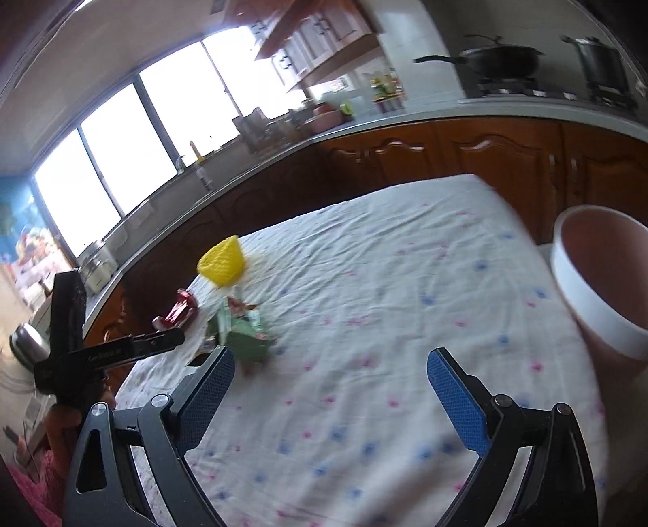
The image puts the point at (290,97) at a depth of 1.759 m.
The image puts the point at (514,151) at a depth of 0.501 m.
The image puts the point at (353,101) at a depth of 1.342 m.
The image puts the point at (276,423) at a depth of 0.190 m.
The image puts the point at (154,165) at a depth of 1.476 m.
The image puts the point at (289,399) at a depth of 0.207 m.
